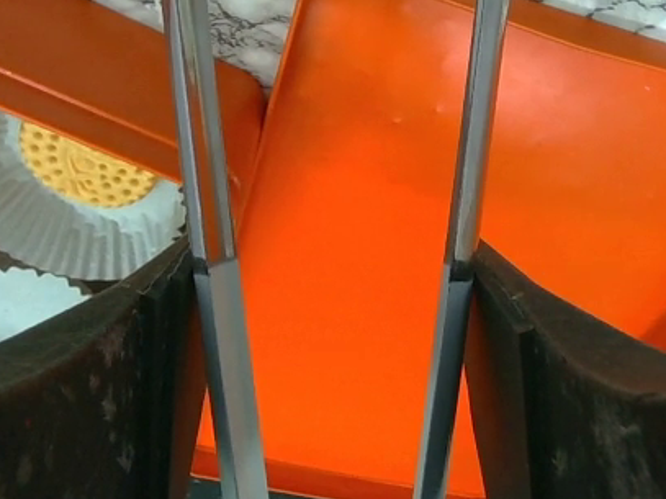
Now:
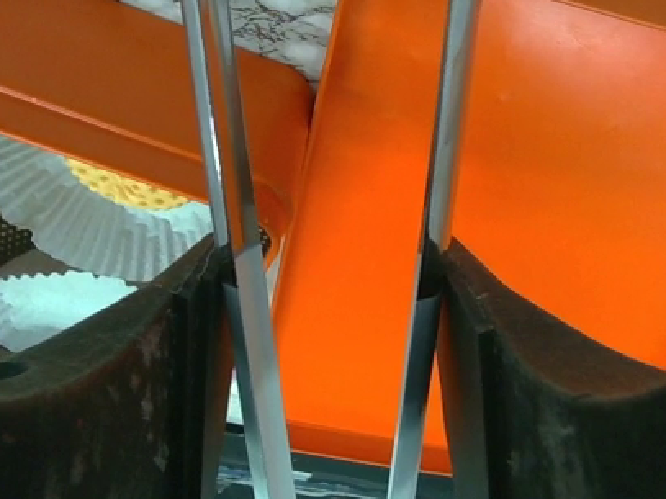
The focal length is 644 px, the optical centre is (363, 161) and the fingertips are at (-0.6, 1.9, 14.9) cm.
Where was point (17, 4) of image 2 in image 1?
out of view
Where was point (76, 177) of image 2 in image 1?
[29, 171]
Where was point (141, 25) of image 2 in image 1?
[110, 24]
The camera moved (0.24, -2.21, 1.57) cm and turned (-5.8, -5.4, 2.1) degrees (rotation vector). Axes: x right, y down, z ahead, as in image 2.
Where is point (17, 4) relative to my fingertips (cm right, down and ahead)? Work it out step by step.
In image 1: out of view, so can't triangulate
Depth ≈ 17.4 cm
Right of the camera ≈ -9.5 cm
Down from the camera ≈ -4.3 cm
Offset = (right, down, depth) − fingertips = (-9.5, -4.3, 17.4) − (-0.6, 1.9, 14.9) = (-8.9, -6.2, 2.5) cm
Is that point where the fingertips would close? no
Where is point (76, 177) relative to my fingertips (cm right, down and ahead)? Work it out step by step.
In image 1: (29, 171)
Lens distortion: small
Without the rotation = (29, 171) rotated by (5.8, 5.4, -2.1) degrees = (101, 117)
Parallax in y = 117 − 177 = -60 px
Pixels from centre = 117 − 161 = -44 px
Depth = (focal length × move down − pixels from centre × move ahead) / parallax = (644 × (-2.21) − (-44) × 1.57) / (-60) = (-1423.24 − (-69.08)) / (-60) = -1354.16 / (-60) = 22.6 cm
Right of the camera = (x − centre x) × depth / focal length = (76 − 363) × 22.6 / 644 = -10.1 cm
Down from the camera = (y − centre y) × depth / focal length = (177 − 161) × 22.6 / 644 = 0.6 cm
Offset = (right, down, depth) − fingertips = (-10.1, 0.6, 22.6) − (-0.6, 1.9, 14.9) = (-9.5, -1.3, 7.7) cm
Is that point where the fingertips would close? no
